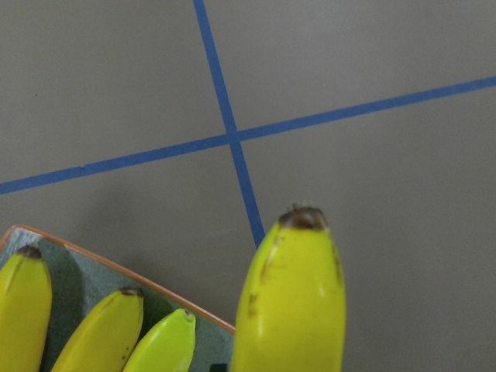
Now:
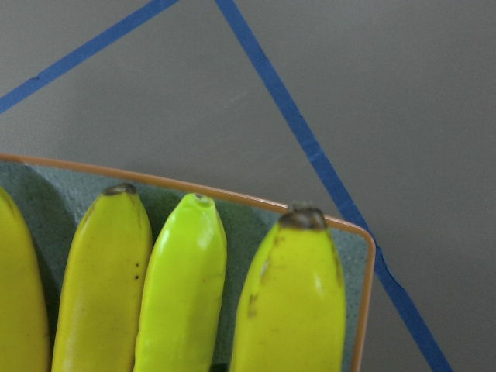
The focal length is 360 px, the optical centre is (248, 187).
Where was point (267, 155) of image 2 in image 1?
[237, 280]
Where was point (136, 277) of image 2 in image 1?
[123, 357]
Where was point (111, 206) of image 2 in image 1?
[124, 303]
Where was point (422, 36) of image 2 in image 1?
[365, 228]
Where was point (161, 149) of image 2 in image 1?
[160, 251]
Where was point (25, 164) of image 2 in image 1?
[67, 249]
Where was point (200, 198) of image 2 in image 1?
[187, 314]
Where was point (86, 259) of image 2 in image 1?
[93, 336]
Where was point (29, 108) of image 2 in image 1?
[68, 188]
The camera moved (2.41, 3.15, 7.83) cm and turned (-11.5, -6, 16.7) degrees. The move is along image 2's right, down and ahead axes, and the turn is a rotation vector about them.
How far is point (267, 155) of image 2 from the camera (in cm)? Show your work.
Same point in image 1: (237, 280)
Lens distortion: small
Corrected for the turn = (237, 280) rotated by (11.5, 6, -16.7) degrees = (290, 201)
Disparity in y = 201 - 155 = 46 px
Pixels from centre = 201 - 187 = 14 px
Depth = (focal length × move down - pixels from centre × move ahead) / disparity = (360 × 3.15 - 14 × 7.83) / 46 = (1134 - 109.62) / 46 = 1024.38 / 46 = 22.3 cm
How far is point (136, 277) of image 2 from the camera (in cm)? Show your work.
Same point in image 1: (123, 357)
Lens distortion: small
Corrected for the turn = (123, 357) rotated by (11.5, 6, -16.7) degrees = (210, 293)
Disparity in x = 210 - 136 = 74 px
Pixels from centre = 210 - 248 = -38 px
Depth = (focal length × move right - pixels from centre × move ahead) / disparity = (360 × 2.41 - (-38) × 7.83) / 74 = (867.6 - (-297.54)) / 74 = 1165.14 / 74 = 15.7 cm
